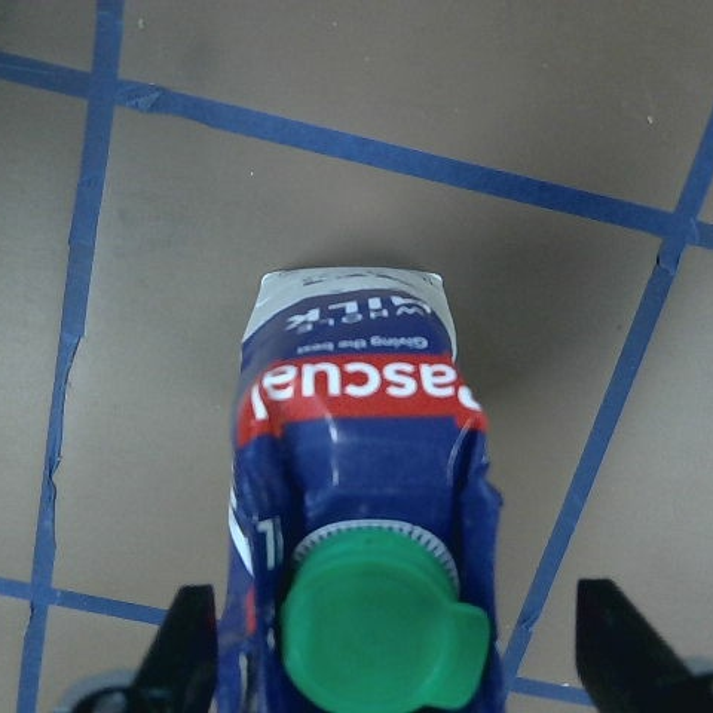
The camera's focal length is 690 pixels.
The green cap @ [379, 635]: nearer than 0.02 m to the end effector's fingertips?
No.
